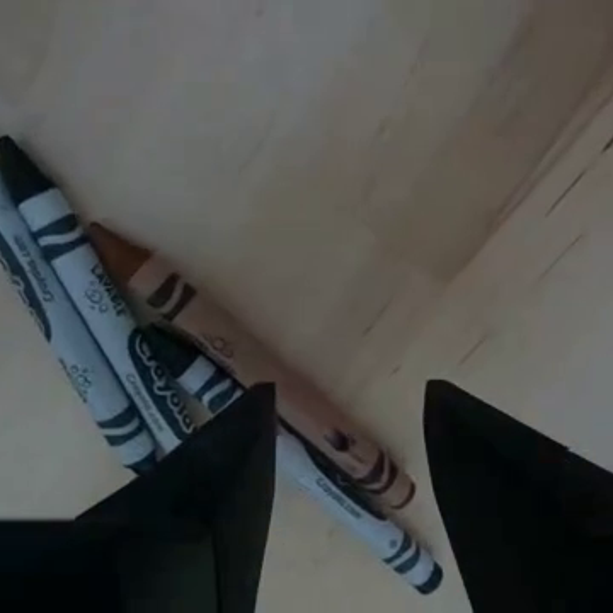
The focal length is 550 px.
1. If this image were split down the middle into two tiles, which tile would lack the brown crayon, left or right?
right
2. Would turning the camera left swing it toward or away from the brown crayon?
toward
